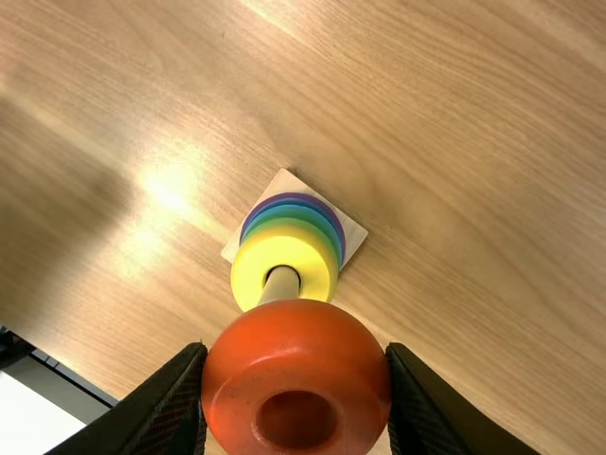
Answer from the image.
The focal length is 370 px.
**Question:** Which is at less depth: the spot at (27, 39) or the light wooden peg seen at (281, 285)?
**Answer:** The light wooden peg seen at (281, 285).

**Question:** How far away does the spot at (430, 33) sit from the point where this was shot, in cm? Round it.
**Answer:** 28 cm.

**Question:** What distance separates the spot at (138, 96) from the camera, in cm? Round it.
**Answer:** 29 cm.

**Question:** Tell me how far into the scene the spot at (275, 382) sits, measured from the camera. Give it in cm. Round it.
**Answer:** 8 cm.

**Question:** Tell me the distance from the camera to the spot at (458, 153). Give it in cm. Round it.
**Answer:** 29 cm.

